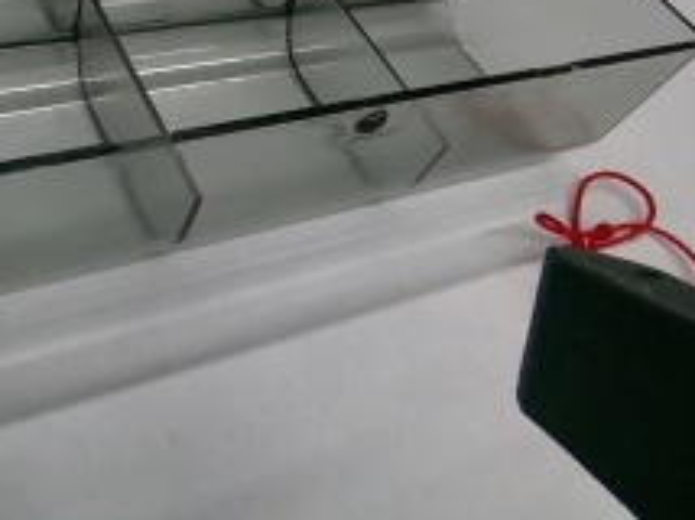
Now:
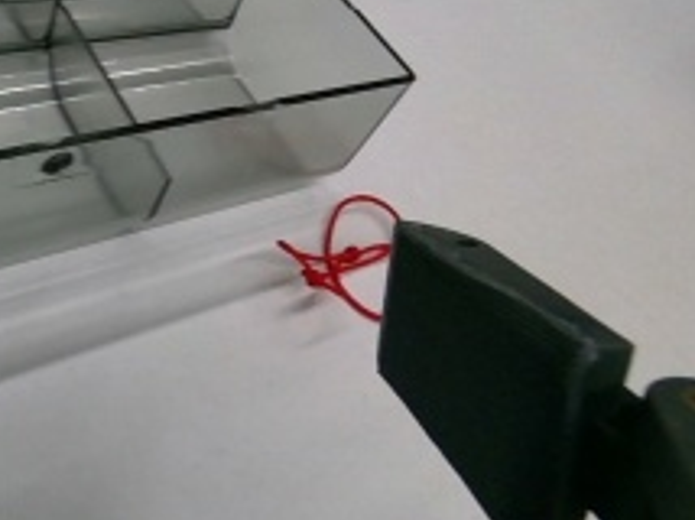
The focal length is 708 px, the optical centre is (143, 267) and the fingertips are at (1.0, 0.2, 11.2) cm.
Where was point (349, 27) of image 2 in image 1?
out of view
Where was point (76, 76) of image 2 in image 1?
[318, 43]
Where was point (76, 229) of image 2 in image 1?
[327, 197]
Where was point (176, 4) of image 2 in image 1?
out of view
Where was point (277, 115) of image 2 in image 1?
[557, 81]
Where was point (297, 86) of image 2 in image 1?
[548, 55]
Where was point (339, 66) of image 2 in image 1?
[599, 34]
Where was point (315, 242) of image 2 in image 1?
[564, 218]
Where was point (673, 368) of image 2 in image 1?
out of view
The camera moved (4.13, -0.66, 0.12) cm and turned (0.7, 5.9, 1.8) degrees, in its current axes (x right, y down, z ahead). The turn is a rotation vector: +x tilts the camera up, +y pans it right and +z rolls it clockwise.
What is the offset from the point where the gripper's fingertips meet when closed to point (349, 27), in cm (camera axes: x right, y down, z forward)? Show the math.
Same point in image 1: out of view, so can't triangulate
Depth by eye ≈ 17.3 cm
Right of the camera = (x − centre x) × depth / focal length = (349 − 143) × 17.3 / 708 = 5.0 cm
Down from the camera = (y − centre y) × depth / focal length = (27 − 267) × 17.3 / 708 = -5.9 cm
From the fingertips = (right, down, depth) − fingertips = (5.0, -5.9, 17.3) − (1.0, 0.2, 11.2) = (4.0, -6.1, 6.1) cm
Would the fingertips close on that exact spot? no
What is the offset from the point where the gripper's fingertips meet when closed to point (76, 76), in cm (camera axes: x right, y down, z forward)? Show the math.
Same point in image 1: (318, 43)
Lens distortion: small
With the camera's turn undone = (318, 43) rotated by (-0.7, -5.9, -1.8) degrees = (235, 53)
Disparity in x = 235 − 76 = 159 px
Pixels from centre = 235 − 143 = 92 px
Depth = (focal length × move right − pixels from centre × move ahead) / disparity = (708 × 4.13 − 92 × 0.12) / 159 = (2924.04 − 11.04) / 159 = 2913 / 159 = 18.3 cm
Right of the camera = (x − centre x) × depth / focal length = (76 − 143) × 18.3 / 708 = -1.7 cm
Down from the camera = (y − centre y) × depth / focal length = (76 − 267) × 18.3 / 708 = -4.9 cm
From the fingertips = (right, down, depth) − fingertips = (-1.7, -4.9, 18.3) − (1.0, 0.2, 11.2) = (-2.7, -5.1, 7.1) cm
Would the fingertips close on that exact spot? no
